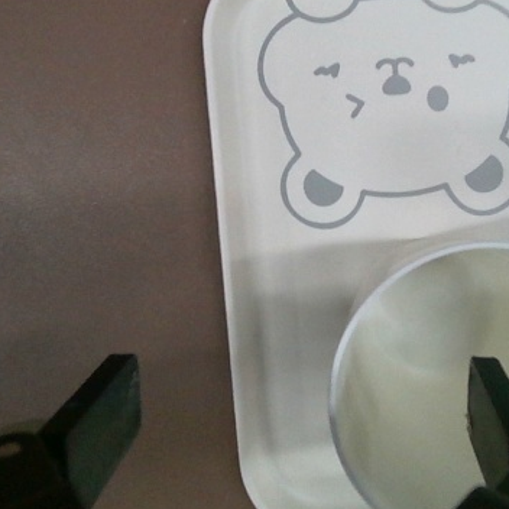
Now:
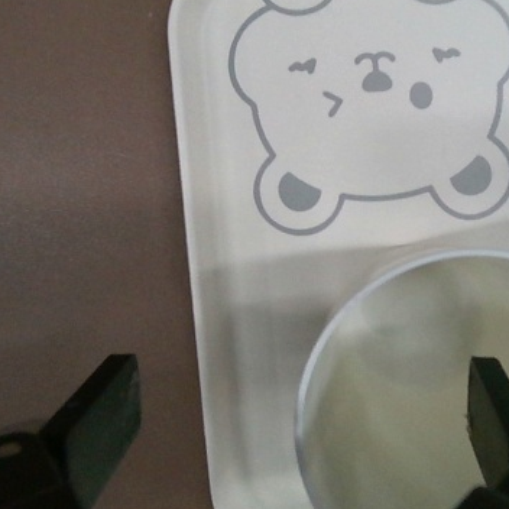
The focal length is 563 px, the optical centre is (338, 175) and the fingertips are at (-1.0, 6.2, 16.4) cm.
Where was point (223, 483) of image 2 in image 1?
[250, 458]
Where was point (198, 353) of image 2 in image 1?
[229, 338]
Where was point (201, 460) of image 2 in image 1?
[231, 437]
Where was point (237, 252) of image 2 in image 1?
[265, 243]
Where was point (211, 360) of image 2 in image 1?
[241, 345]
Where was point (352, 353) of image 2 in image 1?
[373, 340]
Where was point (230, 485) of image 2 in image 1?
[257, 460]
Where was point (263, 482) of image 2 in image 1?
[287, 457]
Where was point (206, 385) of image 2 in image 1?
[236, 368]
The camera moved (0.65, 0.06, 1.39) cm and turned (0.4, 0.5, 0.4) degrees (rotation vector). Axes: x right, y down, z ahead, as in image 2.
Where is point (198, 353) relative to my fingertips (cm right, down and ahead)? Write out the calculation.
Same point in image 1: (229, 338)
Lens distortion: small
Corrected for the turn = (229, 338) rotated by (-0.4, -0.5, -0.4) degrees = (225, 343)
Disparity in x = 225 - 198 = 27 px
Pixels from centre = 225 - 338 = -113 px
Depth = (focal length × move right - pixels from centre × move ahead) / disparity = (563 × 0.65 - (-113) × 1.39) / 27 = (365.95 - (-157.07)) / 27 = 523.02 / 27 = 19.4 cm
Right of the camera = (x - centre x) × depth / focal length = (198 - 338) × 19.4 / 563 = -4.8 cm
Down from the camera = (y - centre y) × depth / focal length = (353 - 175) × 19.4 / 563 = 6.1 cm
From the fingertips = (right, down, depth) - fingertips = (-4.8, 6.1, 19.4) - (-1.0, 6.2, 16.4) = (-3.8, -0.1, 3.0) cm
Between the fingers? no
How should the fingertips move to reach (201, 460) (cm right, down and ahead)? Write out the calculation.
Same point in image 1: (231, 437)
Lens distortion: small
Corrected for the turn = (231, 437) rotated by (-0.4, -0.5, -0.4) degrees = (227, 443)
Disparity in x = 227 - 201 = 26 px
Pixels from centre = 227 - 338 = -111 px
Depth = (focal length × move right - pixels from centre × move ahead) / disparity = (563 × 0.65 - (-111) × 1.39) / 26 = (365.95 - (-154.29)) / 26 = 520.24 / 26 = 20.0 cm
Right of the camera = (x - centre x) × depth / focal length = (201 - 338) × 20.0 / 563 = -4.9 cm
Down from the camera = (y - centre y) × depth / focal length = (460 - 175) × 20.0 / 563 = 10.1 cm
From the fingertips = (right, down, depth) - fingertips = (-4.9, 10.1, 20.0) - (-1.0, 6.2, 16.4) = (-3.9, 3.9, 3.6) cm
Between the fingers? no
